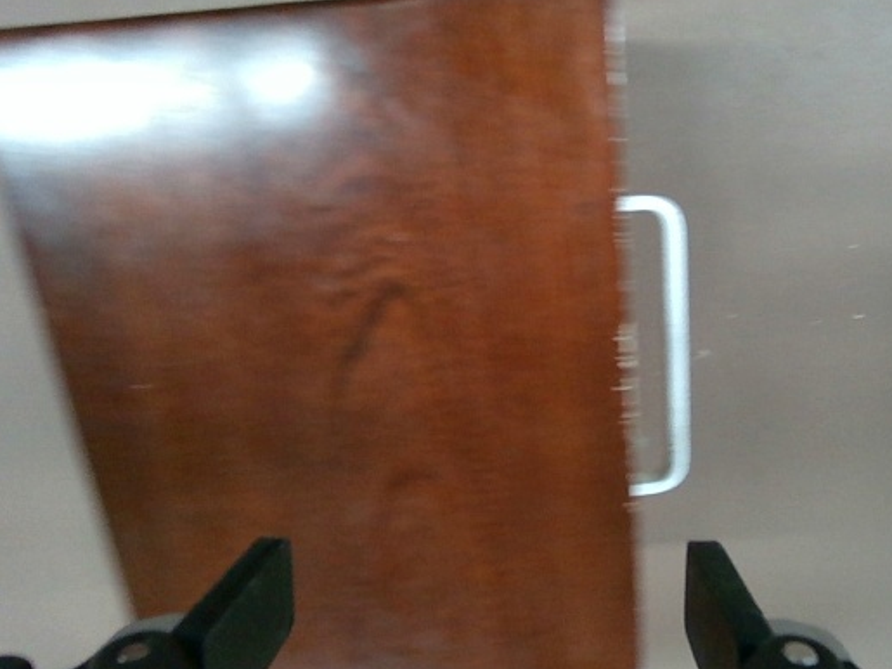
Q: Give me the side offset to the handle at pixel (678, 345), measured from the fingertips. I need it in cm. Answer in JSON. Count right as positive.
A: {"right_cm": 12.3}
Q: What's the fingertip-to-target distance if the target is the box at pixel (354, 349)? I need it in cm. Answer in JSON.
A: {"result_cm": 15.4}
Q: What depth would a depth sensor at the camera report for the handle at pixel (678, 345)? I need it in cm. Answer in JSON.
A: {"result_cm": 51.7}
